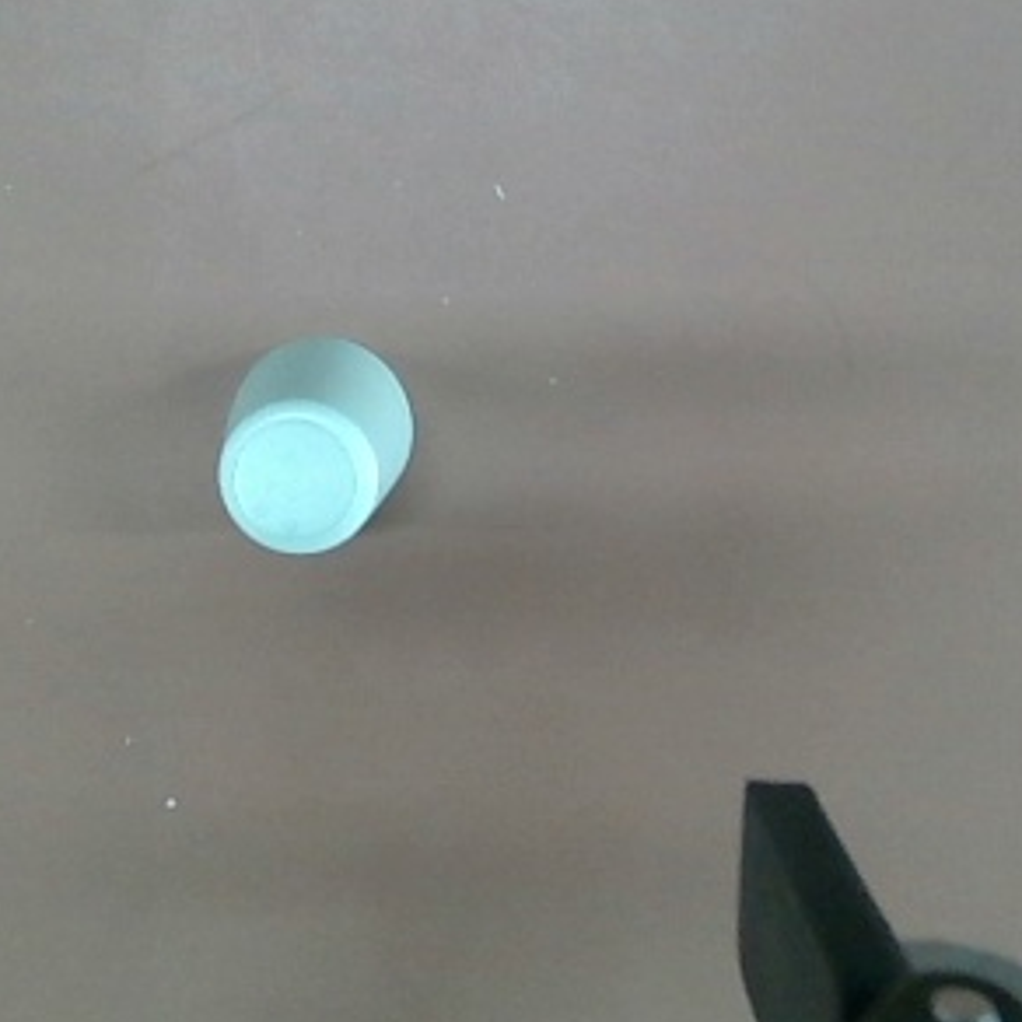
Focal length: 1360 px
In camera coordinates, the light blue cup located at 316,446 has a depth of four hundred seventy millimetres.
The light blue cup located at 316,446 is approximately sixty-two millimetres in width.
